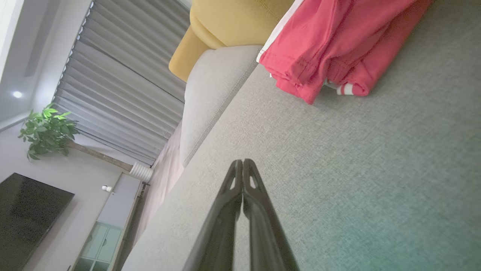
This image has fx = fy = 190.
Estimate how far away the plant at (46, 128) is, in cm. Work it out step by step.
Real span ≈ 68.4 cm
Endpoints: (40, 112), (57, 153)
Apparent span = √((57 - 40)² + (153 - 112)²) = 44 px
Distance = focal length · real span / apparent span = 190 · 68.4 / 44 = 295.4 cm
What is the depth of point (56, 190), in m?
2.393
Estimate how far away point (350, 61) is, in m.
0.152
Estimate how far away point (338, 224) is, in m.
0.131
